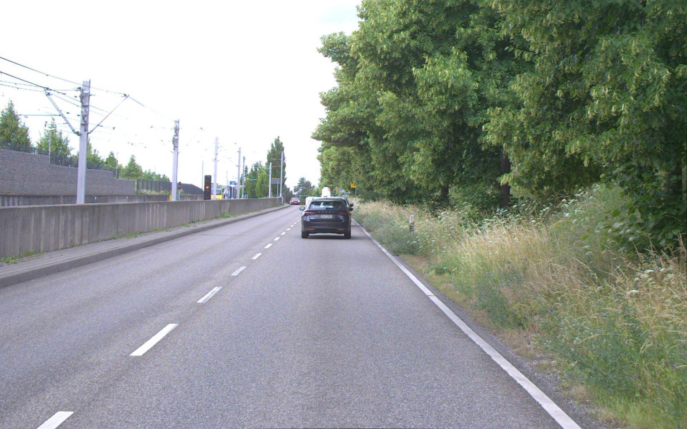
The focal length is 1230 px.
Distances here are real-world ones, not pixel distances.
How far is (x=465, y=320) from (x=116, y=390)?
6596 mm

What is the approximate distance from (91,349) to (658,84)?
612cm

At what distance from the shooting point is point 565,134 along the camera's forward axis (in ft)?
50.4

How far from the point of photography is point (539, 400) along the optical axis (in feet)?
30.3

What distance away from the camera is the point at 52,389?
9.70 m

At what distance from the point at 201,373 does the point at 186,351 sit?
4.66 ft

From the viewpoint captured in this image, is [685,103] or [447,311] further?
[447,311]

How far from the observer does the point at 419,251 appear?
31.0 metres

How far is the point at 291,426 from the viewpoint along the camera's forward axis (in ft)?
27.0

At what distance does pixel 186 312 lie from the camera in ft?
52.5

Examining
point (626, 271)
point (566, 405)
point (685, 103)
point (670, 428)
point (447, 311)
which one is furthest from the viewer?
point (447, 311)

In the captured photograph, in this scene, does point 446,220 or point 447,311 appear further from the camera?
point 446,220

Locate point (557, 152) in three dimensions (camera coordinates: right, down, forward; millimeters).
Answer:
(2795, -742, 15854)

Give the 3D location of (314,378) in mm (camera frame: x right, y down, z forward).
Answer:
(-226, 1410, 10302)

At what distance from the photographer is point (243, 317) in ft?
50.7

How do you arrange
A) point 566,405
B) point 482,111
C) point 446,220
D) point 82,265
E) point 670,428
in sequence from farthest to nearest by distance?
point 446,220 → point 482,111 → point 82,265 → point 566,405 → point 670,428

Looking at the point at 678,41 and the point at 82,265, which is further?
the point at 82,265

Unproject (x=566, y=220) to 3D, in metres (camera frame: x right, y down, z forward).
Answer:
(4.70, 0.20, 25.53)

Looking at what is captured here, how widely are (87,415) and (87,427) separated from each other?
43 centimetres

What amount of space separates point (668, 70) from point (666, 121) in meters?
0.60

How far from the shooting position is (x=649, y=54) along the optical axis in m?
11.9

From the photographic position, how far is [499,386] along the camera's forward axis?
986cm

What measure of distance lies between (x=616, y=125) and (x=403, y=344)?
4.28m
